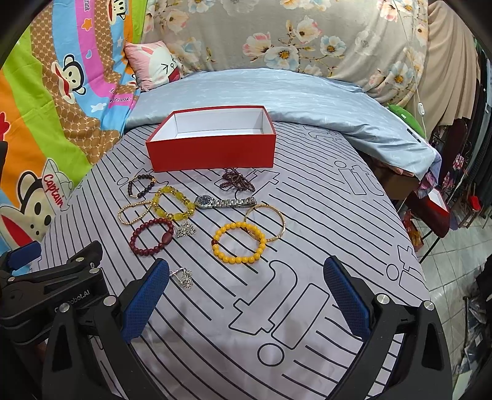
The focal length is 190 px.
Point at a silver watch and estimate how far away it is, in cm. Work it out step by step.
Pixel: (202, 202)
Opposite edges: (194, 202), (255, 200)
Span in pixels = sqrt((255 - 194)^2 + (202 - 200)^2) = 61 px
Actual span: about 9.0 cm
Distance from the camera = focal length * actual span / span in pixels = 190 * 9.0 / 61 = 28.0 cm
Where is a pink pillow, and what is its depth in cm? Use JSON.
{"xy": [156, 67], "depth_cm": 75.6}
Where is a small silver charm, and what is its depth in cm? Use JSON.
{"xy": [187, 230], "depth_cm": 24.3}
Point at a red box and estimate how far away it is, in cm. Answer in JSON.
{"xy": [228, 136], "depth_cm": 29.1}
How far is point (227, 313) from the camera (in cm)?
17.2
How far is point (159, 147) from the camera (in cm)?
29.5
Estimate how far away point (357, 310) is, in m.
0.066
